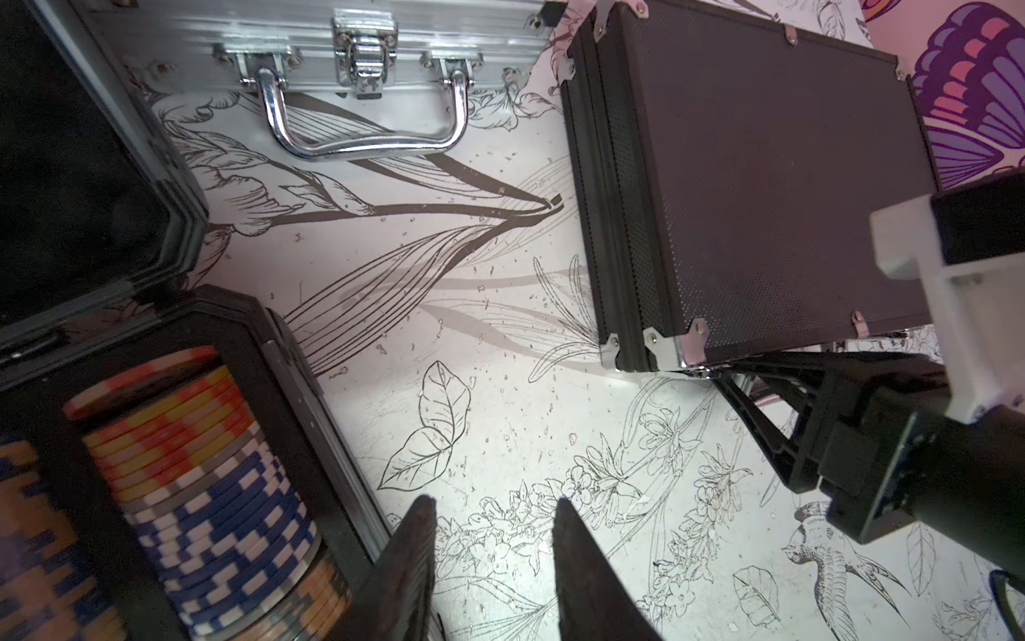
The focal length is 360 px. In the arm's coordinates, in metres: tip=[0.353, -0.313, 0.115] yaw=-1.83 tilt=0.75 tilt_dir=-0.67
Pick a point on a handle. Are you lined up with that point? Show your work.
Handle: at (389, 145)
Going straight down, the gripper lands at: (428, 455)
Error right in the picture ≈ -0.029 m
Error up in the picture ≈ 0.156 m
Picture right, in the arm's axes = (cos(yaw), sin(yaw)) = (cos(-1.83), sin(-1.83)) = (-0.256, -0.967)
Picture up, in the arm's axes = (-sin(yaw), cos(yaw)) = (0.967, -0.256)
Move = error right * picture right + error up * picture up = -0.029 * (-0.256, -0.967) + 0.156 * (0.967, -0.256) = (0.158, -0.012) m
New position = tip + move = (0.353, -0.313) + (0.158, -0.012) = (0.511, -0.325) m
Distance to move = sqrt(0.158^2 + (-0.012)^2) = 0.158 m
Lined up (within 0.02 m)? 0.158 >= 0.02, so no
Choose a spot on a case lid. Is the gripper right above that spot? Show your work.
Case lid: at (101, 196)
Going straight down, the gripper lands at: (428, 455)
Error right in the picture ≈ -0.119 m
Error up in the picture ≈ 0.090 m
Picture right, in the arm's axes = (cos(yaw), sin(yaw)) = (cos(-1.83), sin(-1.83)) = (-0.256, -0.967)
Picture up, in the arm's axes = (-sin(yaw), cos(yaw)) = (0.967, -0.256)
Move = error right * picture right + error up * picture up = -0.119 * (-0.256, -0.967) + 0.090 * (0.967, -0.256) = (0.117, 0.092) m
New position = tip + move = (0.353, -0.313) + (0.117, 0.092) = (0.470, -0.221) m
Distance to move = sqrt(0.117^2 + 0.092^2) = 0.149 m
Lined up (within 0.02 m)? 0.149 >= 0.02, so no
